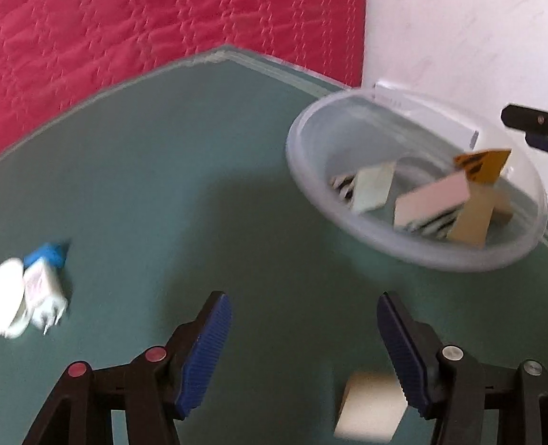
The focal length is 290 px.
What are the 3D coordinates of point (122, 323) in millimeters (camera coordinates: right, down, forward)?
(-101, 65, 166)

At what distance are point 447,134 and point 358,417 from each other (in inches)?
11.54

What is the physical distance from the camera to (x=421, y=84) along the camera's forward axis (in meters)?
0.745

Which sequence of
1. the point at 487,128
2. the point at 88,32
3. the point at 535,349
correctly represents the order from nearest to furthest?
1. the point at 535,349
2. the point at 487,128
3. the point at 88,32

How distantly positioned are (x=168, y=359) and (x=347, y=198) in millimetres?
165

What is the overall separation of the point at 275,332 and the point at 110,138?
0.321 metres

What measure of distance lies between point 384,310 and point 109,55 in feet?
2.101

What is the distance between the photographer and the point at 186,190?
24.4 centimetres

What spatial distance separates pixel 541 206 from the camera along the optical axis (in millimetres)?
155

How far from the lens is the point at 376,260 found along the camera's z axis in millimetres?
183

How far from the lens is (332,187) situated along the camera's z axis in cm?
22.4

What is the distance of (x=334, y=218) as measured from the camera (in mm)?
170

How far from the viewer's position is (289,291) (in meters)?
0.175

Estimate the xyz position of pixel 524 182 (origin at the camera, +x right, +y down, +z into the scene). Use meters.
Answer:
(0.223, -0.036, 0.190)

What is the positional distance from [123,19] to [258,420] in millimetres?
660

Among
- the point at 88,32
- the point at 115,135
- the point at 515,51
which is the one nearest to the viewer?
the point at 115,135

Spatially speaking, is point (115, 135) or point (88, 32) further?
point (88, 32)

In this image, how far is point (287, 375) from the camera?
14.1 centimetres

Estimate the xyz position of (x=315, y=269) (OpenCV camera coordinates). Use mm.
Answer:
(26, 30, 183)

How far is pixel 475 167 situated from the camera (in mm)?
212

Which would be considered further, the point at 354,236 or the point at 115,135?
the point at 115,135

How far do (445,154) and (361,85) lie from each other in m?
0.826

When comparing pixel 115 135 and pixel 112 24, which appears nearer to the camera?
pixel 115 135
